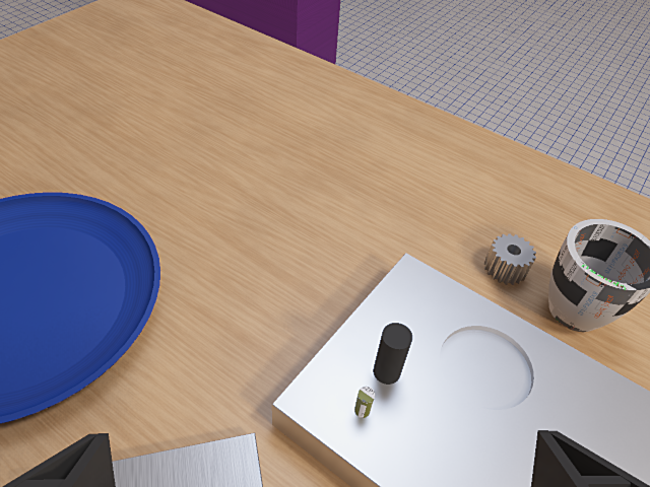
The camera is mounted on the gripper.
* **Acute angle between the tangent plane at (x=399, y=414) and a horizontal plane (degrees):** 0°
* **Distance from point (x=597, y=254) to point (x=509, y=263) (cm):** 5.0 centimeters
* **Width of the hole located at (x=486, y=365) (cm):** 4.8 centimeters
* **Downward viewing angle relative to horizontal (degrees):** 48°
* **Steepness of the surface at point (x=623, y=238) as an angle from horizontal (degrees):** 89°
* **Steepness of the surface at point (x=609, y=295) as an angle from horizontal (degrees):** 88°
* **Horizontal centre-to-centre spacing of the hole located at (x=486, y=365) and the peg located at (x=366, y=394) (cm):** 6.9 centimeters
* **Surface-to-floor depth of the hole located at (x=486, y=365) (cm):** 0.4 centimeters
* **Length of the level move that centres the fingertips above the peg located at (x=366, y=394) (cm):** 7.9 centimeters
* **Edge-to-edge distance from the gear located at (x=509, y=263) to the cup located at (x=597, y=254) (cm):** 1.2 centimeters
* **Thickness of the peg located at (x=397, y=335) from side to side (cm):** 1.4 centimeters
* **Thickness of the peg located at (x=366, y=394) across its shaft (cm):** 0.8 centimeters
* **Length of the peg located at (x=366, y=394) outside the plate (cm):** 1.7 centimeters
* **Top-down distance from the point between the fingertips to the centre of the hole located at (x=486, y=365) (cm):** 13.5 centimeters
